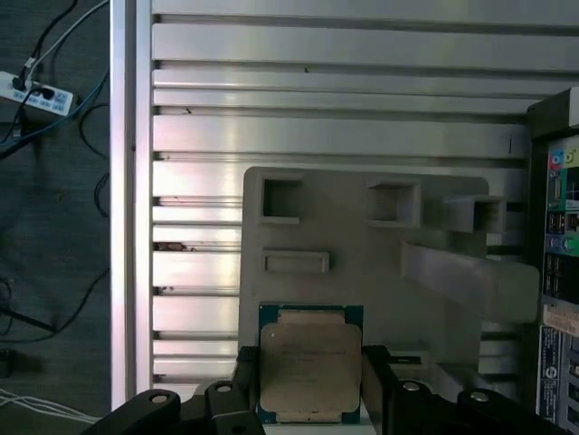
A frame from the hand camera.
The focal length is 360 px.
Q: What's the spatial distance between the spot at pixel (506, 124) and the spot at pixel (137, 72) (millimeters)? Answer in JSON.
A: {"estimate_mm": 331}
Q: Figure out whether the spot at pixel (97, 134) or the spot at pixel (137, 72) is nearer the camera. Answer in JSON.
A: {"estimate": "spot at pixel (137, 72)"}
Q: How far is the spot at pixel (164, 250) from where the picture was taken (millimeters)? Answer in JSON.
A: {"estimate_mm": 317}
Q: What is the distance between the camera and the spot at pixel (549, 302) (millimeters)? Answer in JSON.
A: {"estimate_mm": 300}
